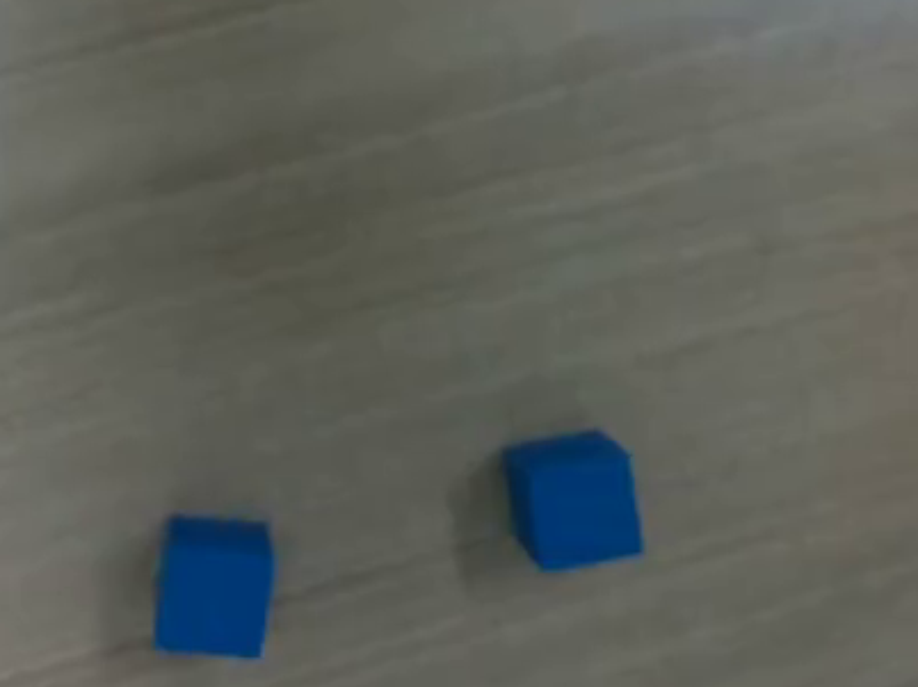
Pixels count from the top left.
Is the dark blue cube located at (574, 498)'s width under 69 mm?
Yep

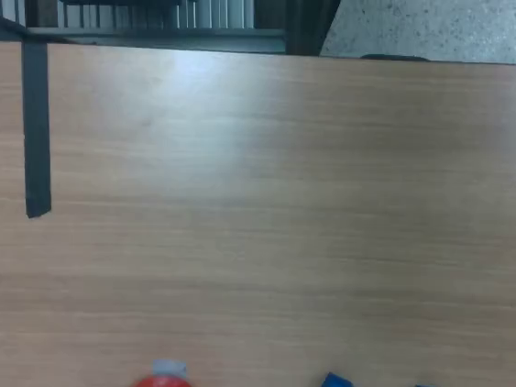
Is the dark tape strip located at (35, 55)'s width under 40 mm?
Yep

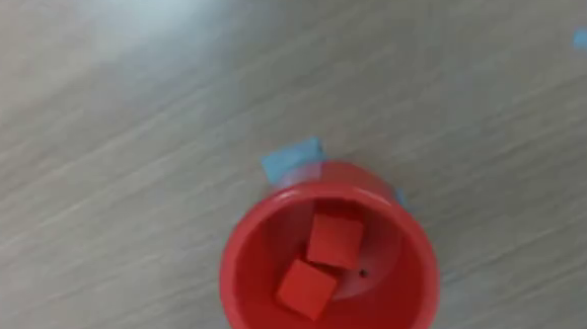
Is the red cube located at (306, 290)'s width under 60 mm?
Yep

